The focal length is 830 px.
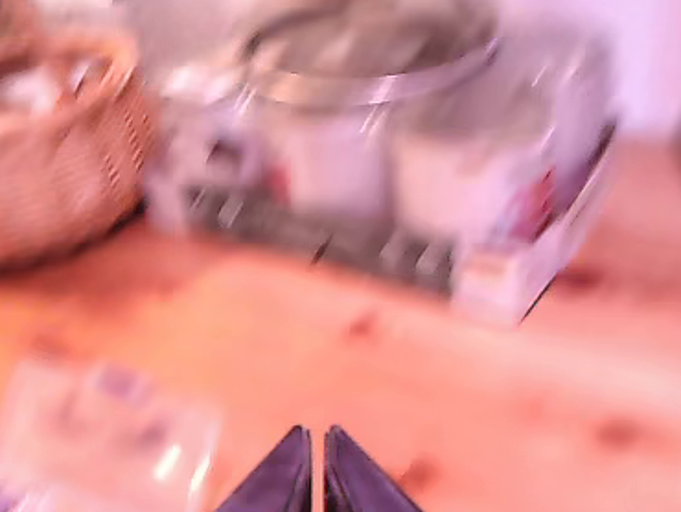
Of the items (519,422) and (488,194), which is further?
(488,194)

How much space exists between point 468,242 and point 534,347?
72 millimetres

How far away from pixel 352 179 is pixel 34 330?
235mm

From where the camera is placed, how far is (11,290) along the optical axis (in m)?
0.593

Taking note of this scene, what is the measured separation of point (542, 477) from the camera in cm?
40.6

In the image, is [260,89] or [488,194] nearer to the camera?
[488,194]

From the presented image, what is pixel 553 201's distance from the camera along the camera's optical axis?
50.6cm

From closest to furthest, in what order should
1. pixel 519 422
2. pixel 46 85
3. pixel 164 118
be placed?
pixel 519 422 → pixel 164 118 → pixel 46 85

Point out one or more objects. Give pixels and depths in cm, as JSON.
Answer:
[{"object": "pin box", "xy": [72, 503], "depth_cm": 41.1}]

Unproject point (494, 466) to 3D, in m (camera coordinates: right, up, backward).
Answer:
(0.076, -0.104, -0.414)

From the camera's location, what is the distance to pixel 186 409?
0.470 metres

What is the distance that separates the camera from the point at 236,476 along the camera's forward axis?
0.427 meters

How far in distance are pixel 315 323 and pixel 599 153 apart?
8.77 inches

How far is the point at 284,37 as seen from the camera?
0.593 m

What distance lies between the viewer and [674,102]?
2.129 ft

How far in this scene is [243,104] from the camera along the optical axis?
0.541 meters

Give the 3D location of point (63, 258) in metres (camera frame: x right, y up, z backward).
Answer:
(-0.208, -0.002, -0.618)

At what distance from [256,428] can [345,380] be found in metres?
0.059
